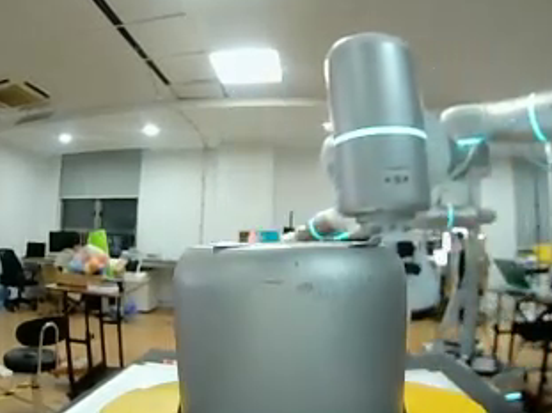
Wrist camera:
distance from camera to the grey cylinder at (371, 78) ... 34.2 centimeters.
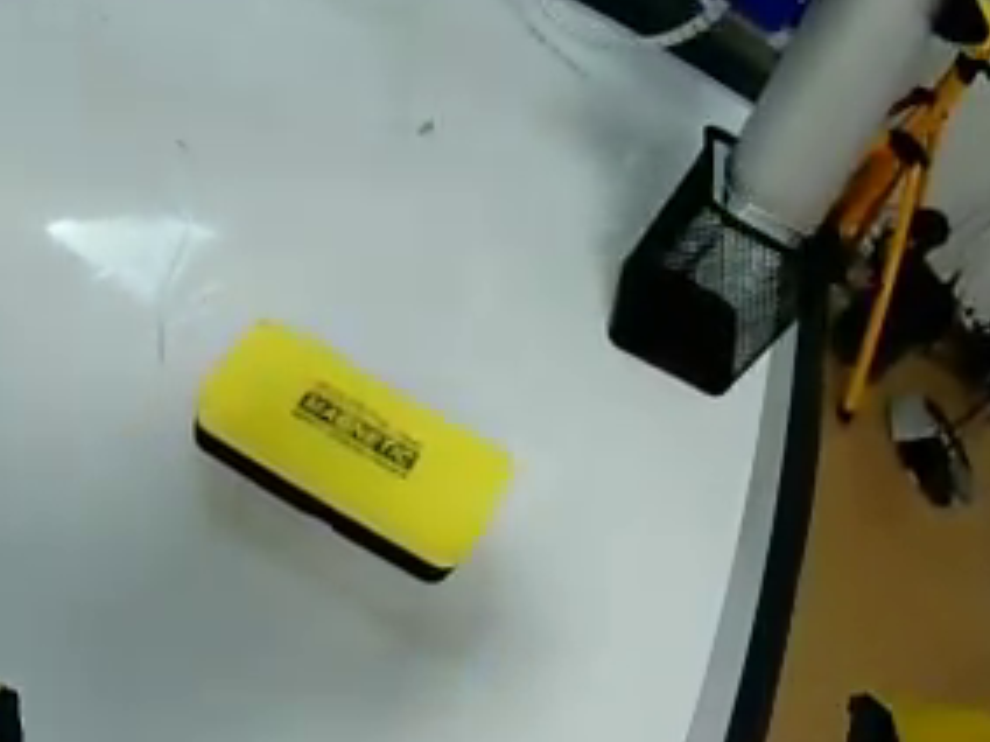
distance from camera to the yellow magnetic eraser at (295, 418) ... 25.3 centimeters.
